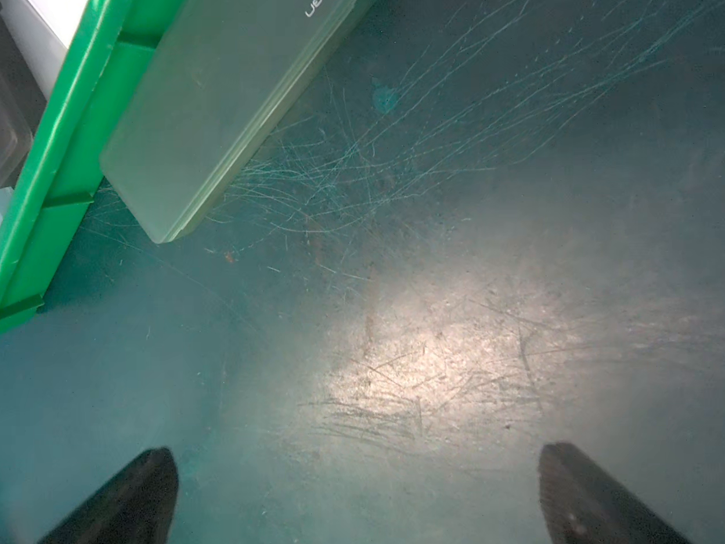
Along the gripper's pointing direction, the storage box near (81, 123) lies ahead of the fingertips by 17.0 centimeters.
The pale green pencil case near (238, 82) lies roughly 18.2 centimeters from the fingertips.
To grasp the storage box, the jaws have to slide left.
In the wrist camera image, the vertical offset of the storage box from the gripper's pointing line is 5.2 centimeters up.
